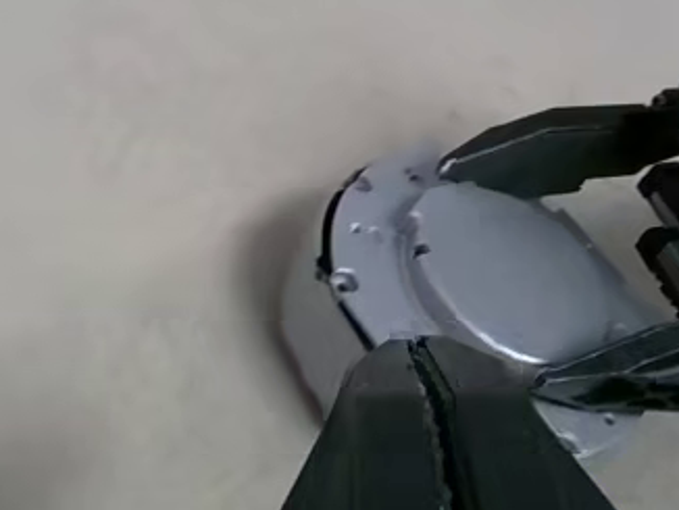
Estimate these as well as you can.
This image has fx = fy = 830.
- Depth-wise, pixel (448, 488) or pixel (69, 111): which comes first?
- Pixel (448, 488) is nearer.
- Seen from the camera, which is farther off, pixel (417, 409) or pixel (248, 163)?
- Pixel (248, 163), it's more distant.
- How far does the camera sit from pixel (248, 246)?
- Somewhere near 23.4 cm.
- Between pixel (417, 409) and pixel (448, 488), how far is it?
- Roughly 0.9 cm.
